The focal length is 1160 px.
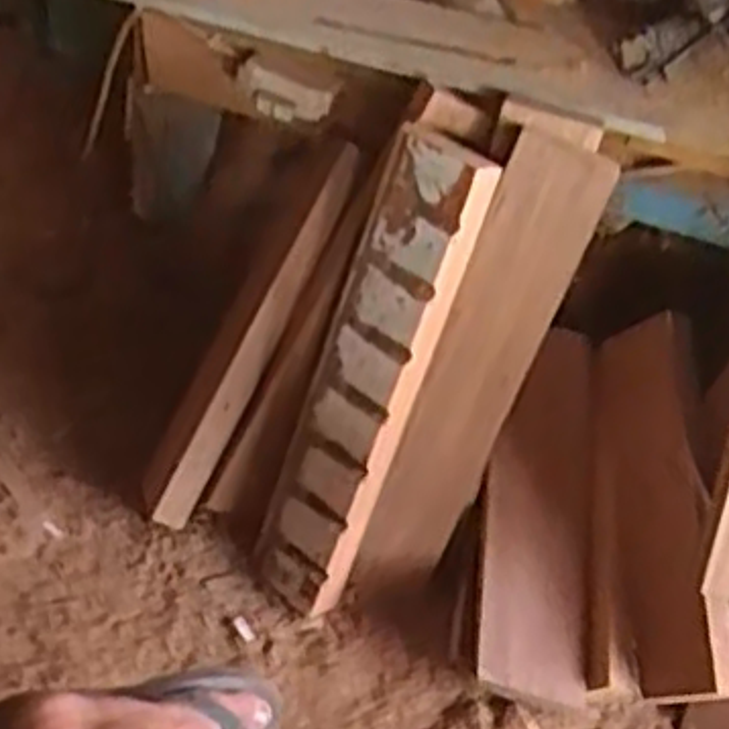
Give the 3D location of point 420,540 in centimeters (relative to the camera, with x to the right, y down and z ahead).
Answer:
(6.5, 21.1, 138.0)

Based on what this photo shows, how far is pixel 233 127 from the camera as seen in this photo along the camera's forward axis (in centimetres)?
150.2

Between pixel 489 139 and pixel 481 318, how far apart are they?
190mm

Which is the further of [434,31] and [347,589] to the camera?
[347,589]

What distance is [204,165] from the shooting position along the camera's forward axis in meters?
1.60

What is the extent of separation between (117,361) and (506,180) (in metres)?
0.81

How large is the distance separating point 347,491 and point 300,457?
0.08 m

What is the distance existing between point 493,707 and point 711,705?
0.24 m

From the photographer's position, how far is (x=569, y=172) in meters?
1.16

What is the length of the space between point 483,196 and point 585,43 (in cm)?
27.2

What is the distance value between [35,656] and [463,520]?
529 mm

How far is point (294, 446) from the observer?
134.3 cm

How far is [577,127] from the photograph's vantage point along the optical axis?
3.786 ft

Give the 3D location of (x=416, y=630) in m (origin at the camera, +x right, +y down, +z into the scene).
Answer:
(0.061, 0.321, 1.393)

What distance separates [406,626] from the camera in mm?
1394

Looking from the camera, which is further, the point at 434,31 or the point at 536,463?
the point at 536,463

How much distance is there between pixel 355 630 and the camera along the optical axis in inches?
55.04

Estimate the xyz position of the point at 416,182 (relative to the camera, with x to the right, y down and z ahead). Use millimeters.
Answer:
(51, -184, 1182)

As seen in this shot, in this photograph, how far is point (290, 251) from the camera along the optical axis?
1.35 metres

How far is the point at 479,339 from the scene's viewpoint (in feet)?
4.15
